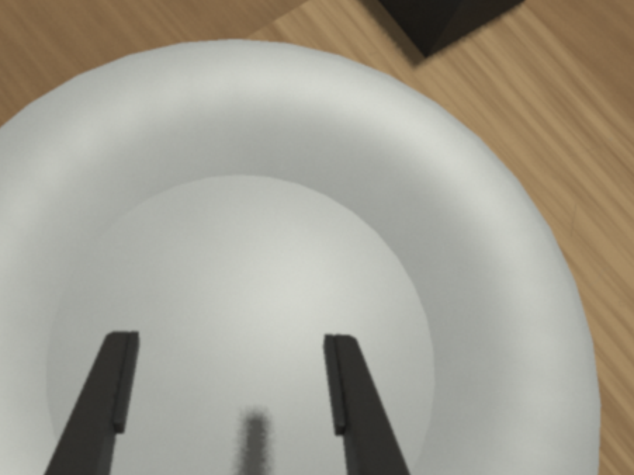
(1) What's the fingertip-to-target distance if the target is the plate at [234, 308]? No need to be exact. Write numbers in words.
Solution: seven centimetres
(2) Left of the end effector or right of it, where's the spot at [273, 423]?
Solution: right
(3) Estimate how far from the lens the spot at [273, 423] is. No need to be exact. Write numbers in words.
Solution: nineteen centimetres
